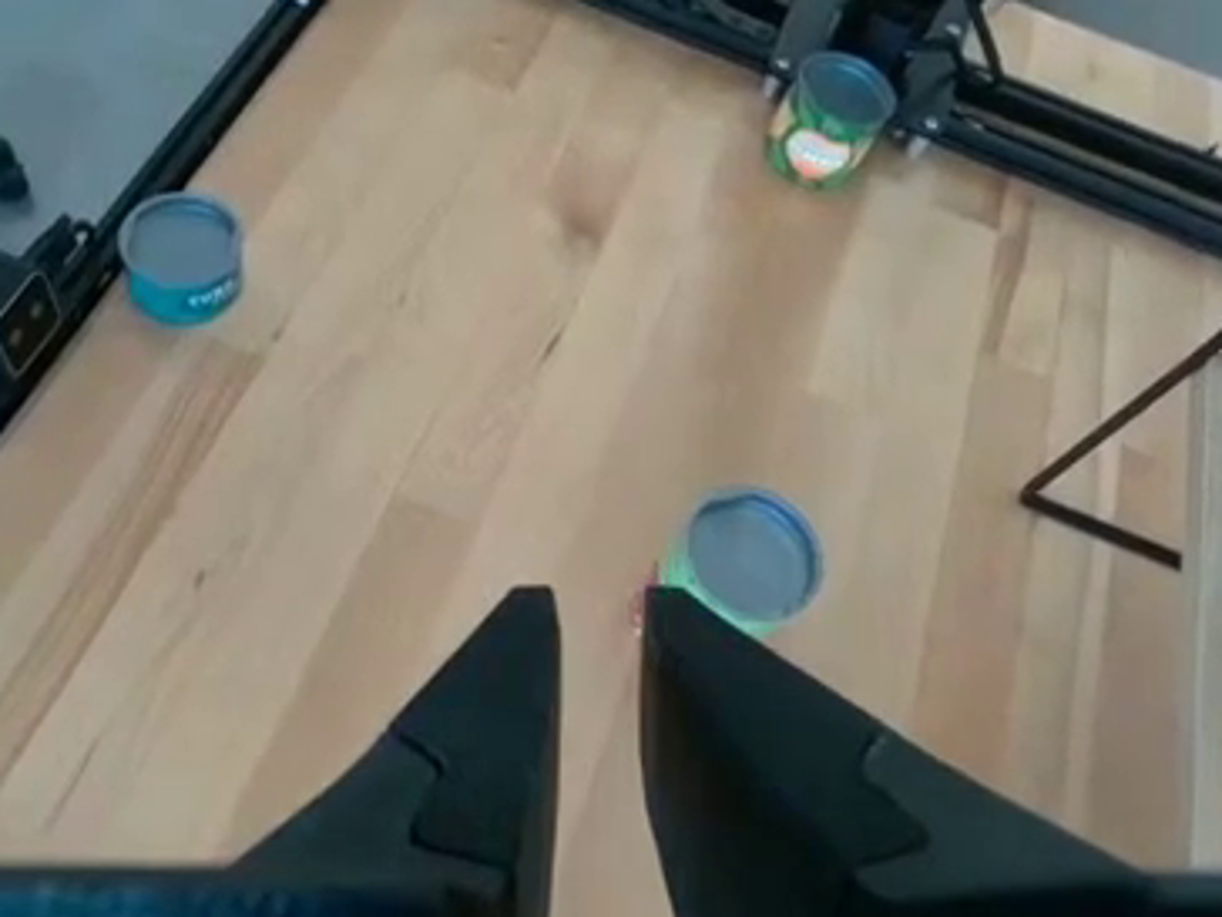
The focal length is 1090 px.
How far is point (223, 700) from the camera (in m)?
0.495
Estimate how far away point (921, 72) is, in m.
0.722
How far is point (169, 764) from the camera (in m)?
0.477
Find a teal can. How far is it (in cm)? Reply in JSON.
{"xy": [179, 243], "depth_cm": 58.0}
